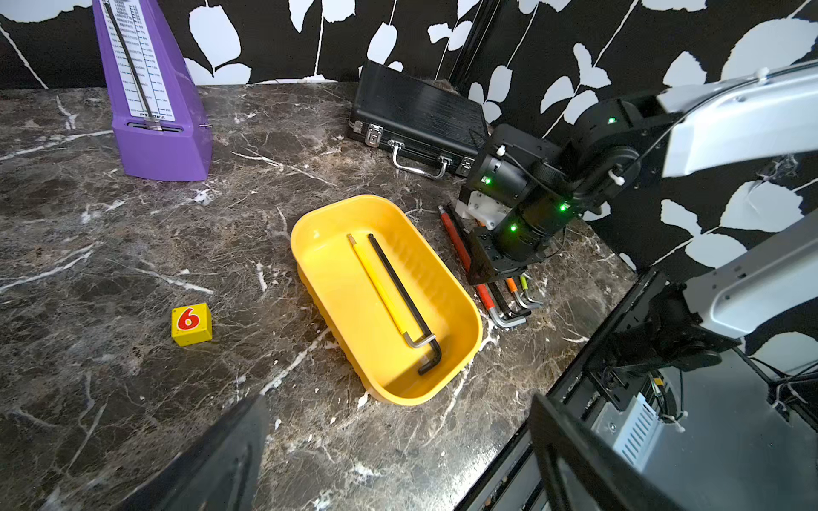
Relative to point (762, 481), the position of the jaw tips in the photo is higher.
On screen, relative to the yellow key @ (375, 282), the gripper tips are lower.
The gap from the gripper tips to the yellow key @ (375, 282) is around 30 cm.
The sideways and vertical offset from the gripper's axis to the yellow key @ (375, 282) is 4 cm to the left and 13 cm down.
